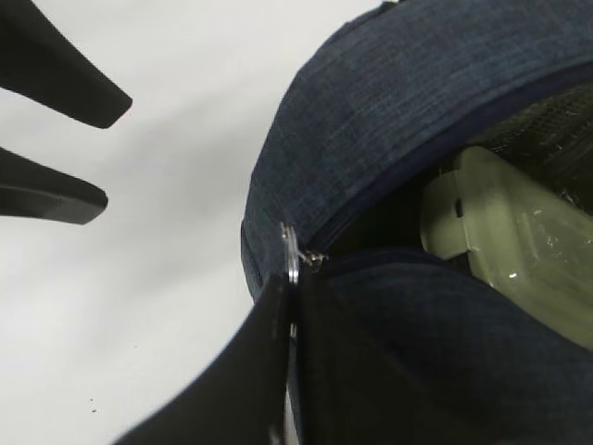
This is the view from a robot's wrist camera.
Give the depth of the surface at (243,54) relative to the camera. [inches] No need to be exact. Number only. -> 16
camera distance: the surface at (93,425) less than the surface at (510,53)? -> No
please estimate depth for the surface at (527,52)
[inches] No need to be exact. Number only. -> 5
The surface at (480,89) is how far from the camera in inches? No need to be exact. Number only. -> 5
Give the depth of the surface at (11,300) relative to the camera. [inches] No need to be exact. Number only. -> 11
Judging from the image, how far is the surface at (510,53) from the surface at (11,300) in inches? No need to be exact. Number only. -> 12
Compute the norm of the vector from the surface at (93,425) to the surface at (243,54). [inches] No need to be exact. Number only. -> 12
